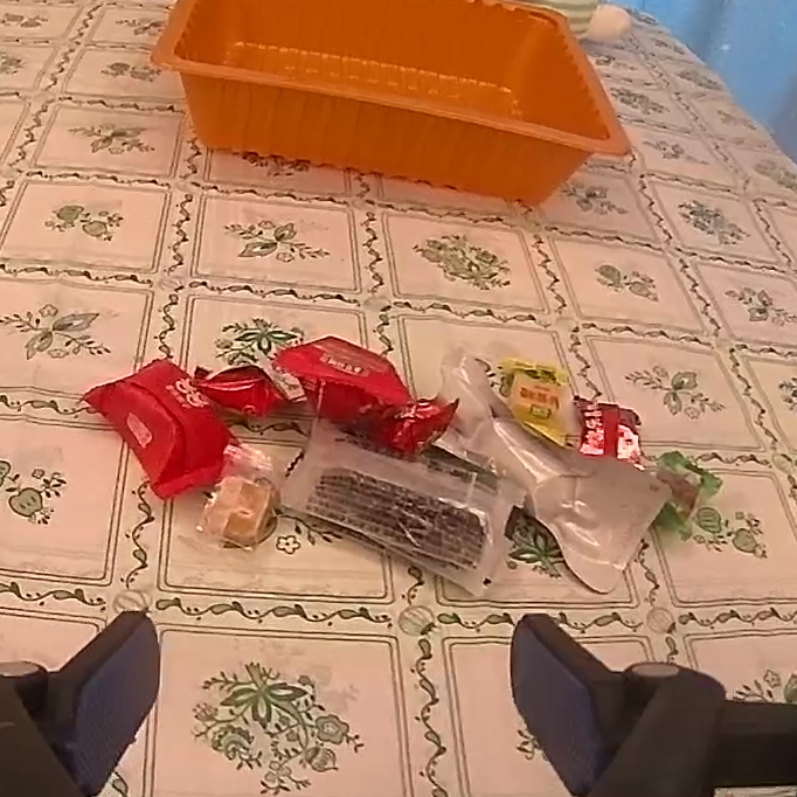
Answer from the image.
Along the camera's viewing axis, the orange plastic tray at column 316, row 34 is 60.0 centimeters out.
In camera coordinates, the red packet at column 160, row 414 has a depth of 32.5 centimeters.
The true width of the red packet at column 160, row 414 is 3.5 centimeters.
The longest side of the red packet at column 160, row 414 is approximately 5.3 centimeters.
